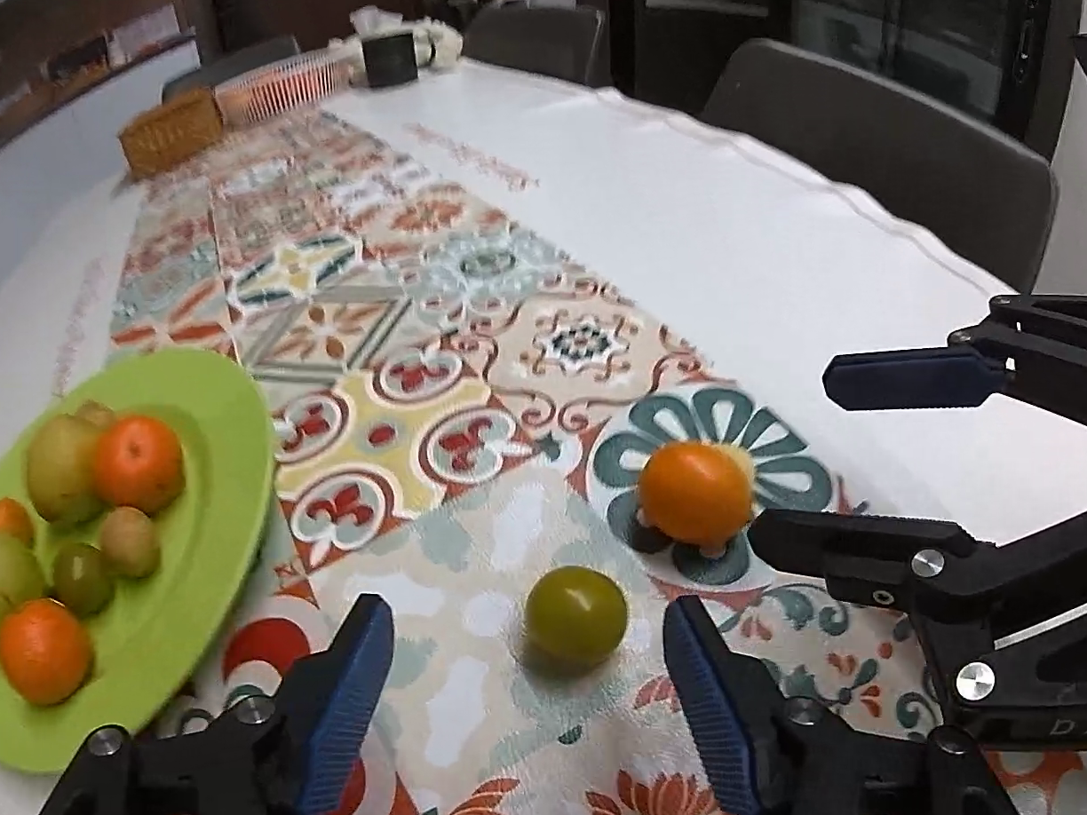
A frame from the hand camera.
In a left-right flipped copy of this picture, which side would the green fruit at (575, 609) be on relative to the large orange at (141, 453), left or right?
left

Pushing a blind up over this picture from the bottom, which disappears first: the green fruit at (575, 609) or the large orange at (141, 453)?
the green fruit

Would cropping away the right half of this picture keep the part of the green plate at (151, 637) in view?
yes

If the large orange at (141, 453) were pushed a little toward the left edge of the frame, would it get farther from the centre?
yes

